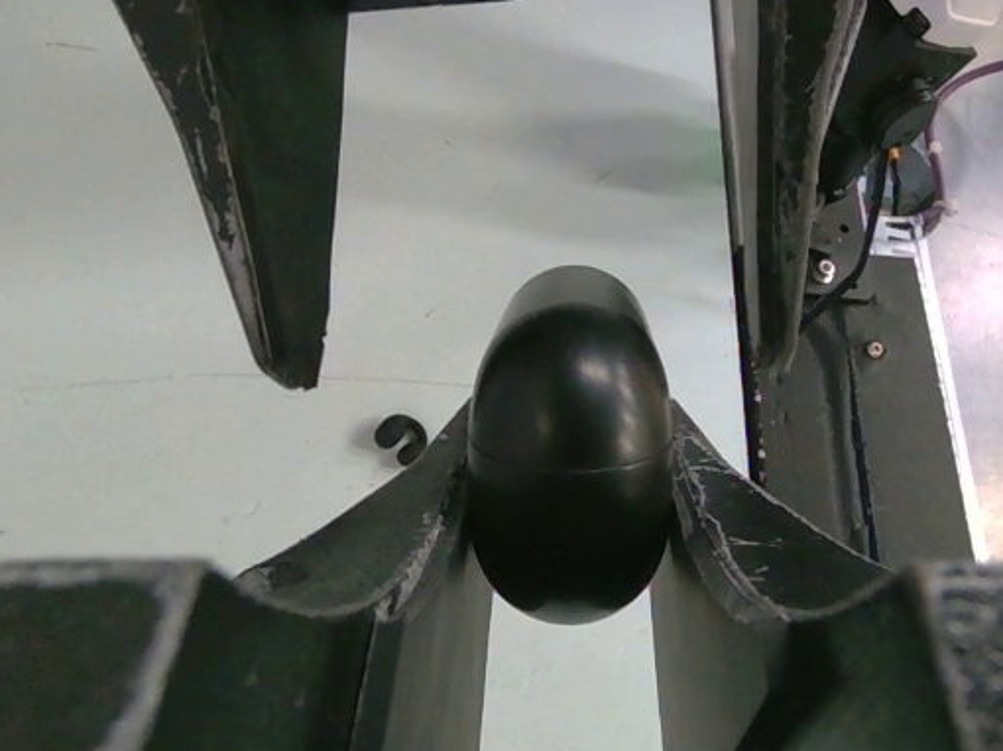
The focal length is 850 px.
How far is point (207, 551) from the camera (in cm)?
37.1
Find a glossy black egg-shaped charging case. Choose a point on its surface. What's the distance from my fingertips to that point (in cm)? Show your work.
Where the fingertips would meet: pixel (577, 420), depth ≈ 14.9 cm
Glossy black egg-shaped charging case: pixel (569, 441), depth ≈ 10.0 cm
Ahead = object depth − fingertip depth = 10.0 − 14.9 = -4.9 cm
Right of the fingertips ≈ 0.0 cm
Down from the fingertips ≈ -0.4 cm
Total distance = √(ahead² + right² + down²) = √((-4.9)² + 0.0² + (-0.4)²) = 4.9 cm
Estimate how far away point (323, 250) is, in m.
0.14
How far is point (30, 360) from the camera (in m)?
0.39
